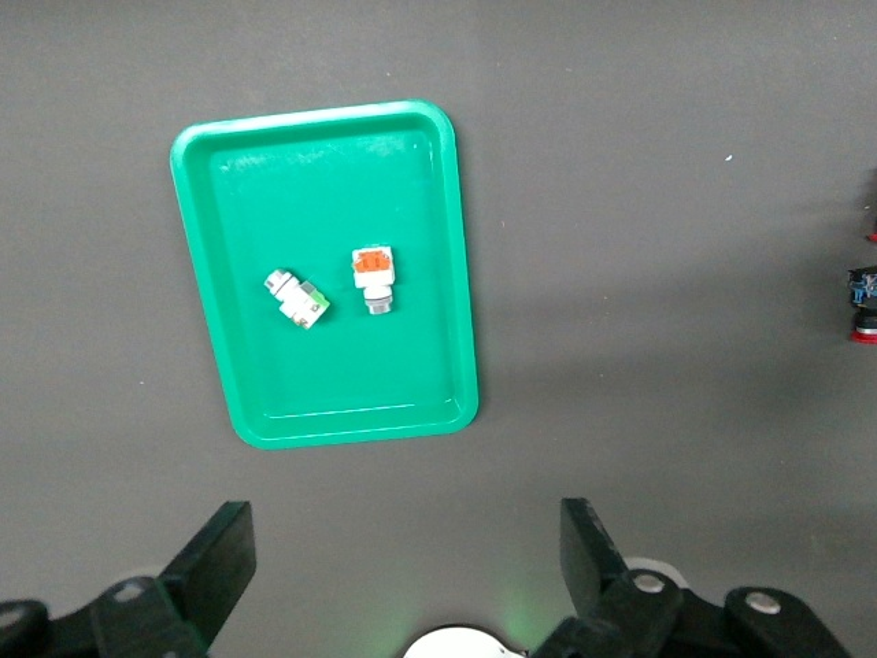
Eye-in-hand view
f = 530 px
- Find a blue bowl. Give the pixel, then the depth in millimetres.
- No blue bowl in view, so I can't say.
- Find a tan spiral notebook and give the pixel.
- The camera can't see the tan spiral notebook from here.
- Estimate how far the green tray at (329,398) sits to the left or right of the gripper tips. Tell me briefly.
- Something like 115 millimetres to the left.
